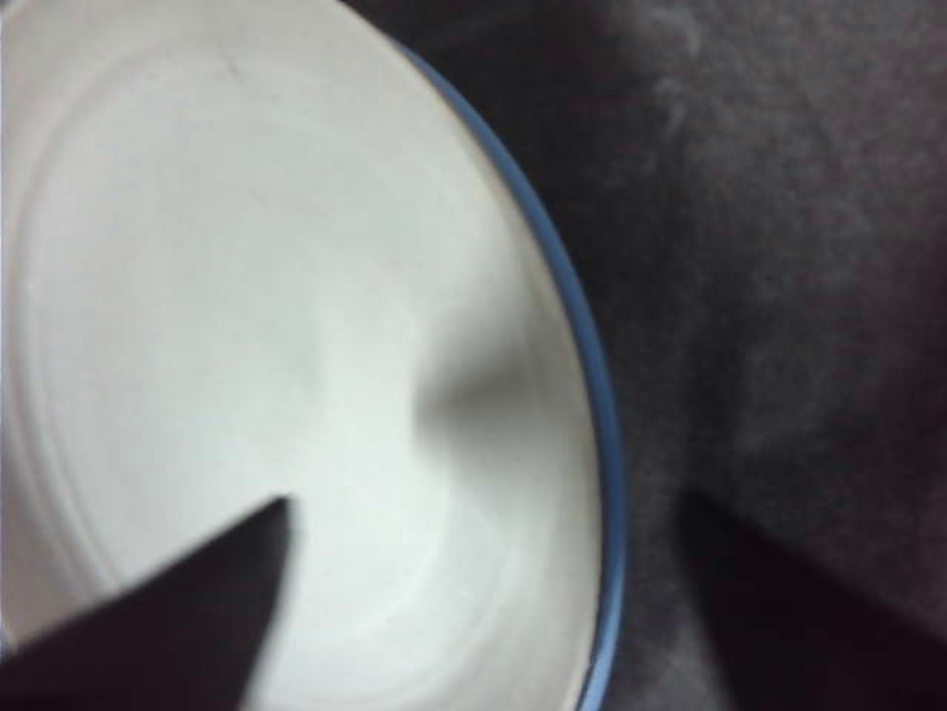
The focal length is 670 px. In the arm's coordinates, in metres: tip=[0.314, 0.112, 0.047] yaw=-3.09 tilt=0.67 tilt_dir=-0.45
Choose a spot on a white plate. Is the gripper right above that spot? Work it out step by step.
White plate: pixel (277, 280)
Going straight down, the gripper lands at: (529, 496)
Gap right in the image: about -0.069 m
Gap up in the image: about 0.044 m
Image right, in the arm's axes = (cos(yaw), sin(yaw)) = (cos(-3.09), sin(-3.09)) = (-0.999, -0.052)
Image up, in the arm's axes = (-sin(yaw), cos(yaw)) = (0.052, -0.999)
Move = gap right * image right + gap up * image up = -0.069 * (-0.999, -0.052) + 0.044 * (0.052, -0.999) = (0.071, -0.040) m
Target = tip + move = (0.314, 0.112) + (0.071, -0.040) = (0.385, 0.072) m
Length of the move = sqrt(0.071^2 + (-0.040)^2) = 0.081 m
Lined up (within 0.02 m)? 0.081 >= 0.02, so no
